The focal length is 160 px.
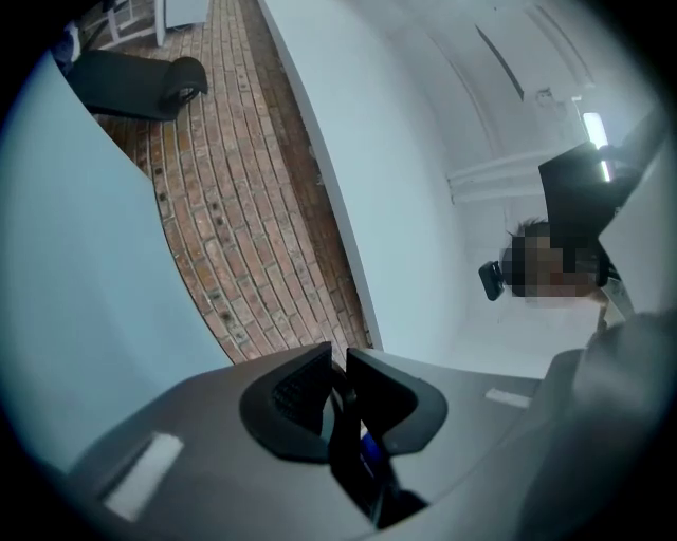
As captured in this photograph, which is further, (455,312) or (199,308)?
(455,312)

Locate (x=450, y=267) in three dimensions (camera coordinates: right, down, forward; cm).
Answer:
(101.9, -1.2, 128.4)

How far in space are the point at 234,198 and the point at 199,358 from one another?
562mm

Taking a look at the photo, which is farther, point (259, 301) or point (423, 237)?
point (423, 237)

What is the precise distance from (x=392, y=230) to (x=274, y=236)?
1.900ft

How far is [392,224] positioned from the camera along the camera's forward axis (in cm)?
79.7

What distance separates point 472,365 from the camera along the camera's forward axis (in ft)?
4.239

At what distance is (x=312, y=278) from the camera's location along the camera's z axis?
28.94 inches

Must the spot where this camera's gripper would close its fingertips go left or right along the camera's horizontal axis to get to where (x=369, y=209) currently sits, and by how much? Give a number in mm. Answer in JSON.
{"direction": "right", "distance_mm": 138}

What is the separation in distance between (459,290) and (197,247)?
2.125 metres

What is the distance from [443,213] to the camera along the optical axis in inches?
46.10

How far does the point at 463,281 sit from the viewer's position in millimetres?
1563

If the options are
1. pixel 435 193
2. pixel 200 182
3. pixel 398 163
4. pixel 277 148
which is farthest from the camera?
pixel 435 193

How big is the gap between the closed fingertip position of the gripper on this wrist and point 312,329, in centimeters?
70.0

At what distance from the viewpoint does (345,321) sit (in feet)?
2.832

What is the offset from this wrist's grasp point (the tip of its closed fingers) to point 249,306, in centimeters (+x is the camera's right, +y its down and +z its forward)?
(-36.3, 9.8, 47.5)

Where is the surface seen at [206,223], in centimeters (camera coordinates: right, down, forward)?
(-47.7, -16.7, 47.6)

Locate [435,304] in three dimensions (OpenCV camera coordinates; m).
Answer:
(0.781, 0.287, 1.156)

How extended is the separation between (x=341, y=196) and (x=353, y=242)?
206 mm

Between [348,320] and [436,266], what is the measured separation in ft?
2.609

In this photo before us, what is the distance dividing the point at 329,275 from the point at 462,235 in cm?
161.4

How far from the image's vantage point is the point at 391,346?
2.923 ft

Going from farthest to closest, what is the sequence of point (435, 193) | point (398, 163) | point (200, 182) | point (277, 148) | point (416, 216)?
point (435, 193) > point (416, 216) > point (398, 163) > point (277, 148) > point (200, 182)

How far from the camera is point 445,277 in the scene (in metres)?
1.236

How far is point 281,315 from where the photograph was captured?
664 mm

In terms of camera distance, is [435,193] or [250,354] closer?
[250,354]

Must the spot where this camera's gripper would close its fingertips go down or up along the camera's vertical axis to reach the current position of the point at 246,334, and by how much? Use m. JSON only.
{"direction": "down", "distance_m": 0.216}
